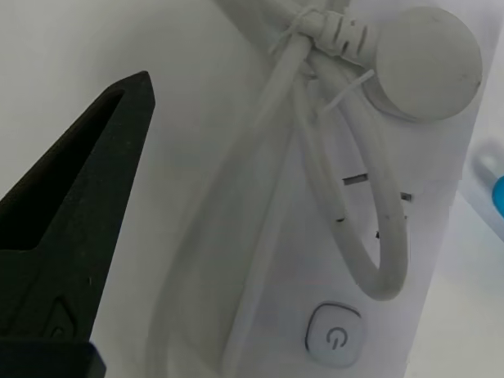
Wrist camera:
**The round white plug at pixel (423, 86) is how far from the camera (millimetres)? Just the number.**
150

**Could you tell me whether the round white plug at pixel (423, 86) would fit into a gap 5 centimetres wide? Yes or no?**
yes

